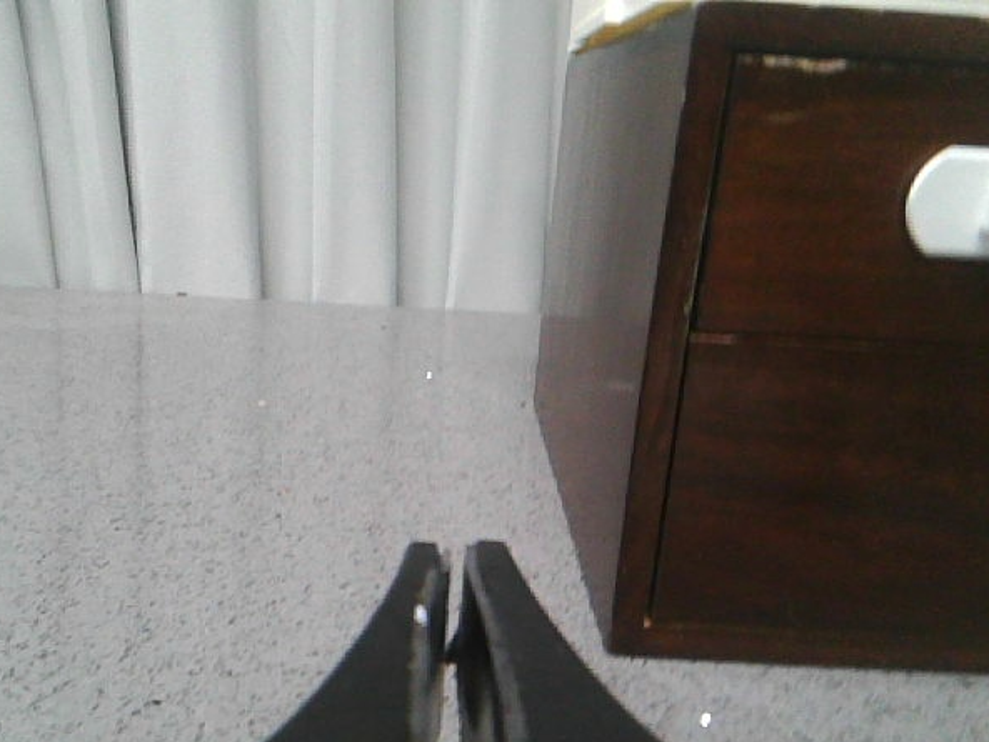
(1) If you stood behind the camera looking the way it points, which hand would be on the side of the white handle: right or left?
Solution: right
(2) Gust hitting the white handle on its outward-facing side: would it move left or right in the photo?
Solution: left
